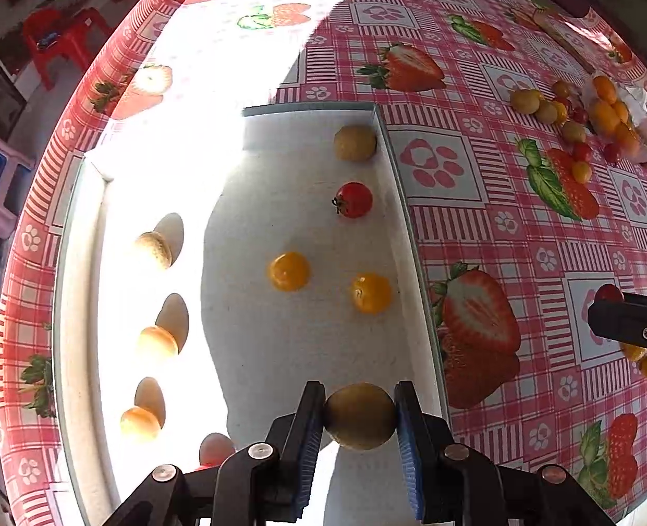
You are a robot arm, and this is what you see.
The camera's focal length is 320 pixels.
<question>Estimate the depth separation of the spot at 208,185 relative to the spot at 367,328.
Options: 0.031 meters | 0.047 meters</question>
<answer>0.031 meters</answer>
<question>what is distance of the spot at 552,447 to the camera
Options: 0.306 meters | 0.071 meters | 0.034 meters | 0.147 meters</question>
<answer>0.147 meters</answer>
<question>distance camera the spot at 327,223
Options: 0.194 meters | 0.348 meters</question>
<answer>0.194 meters</answer>
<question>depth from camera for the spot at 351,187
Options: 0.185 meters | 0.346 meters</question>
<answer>0.185 meters</answer>
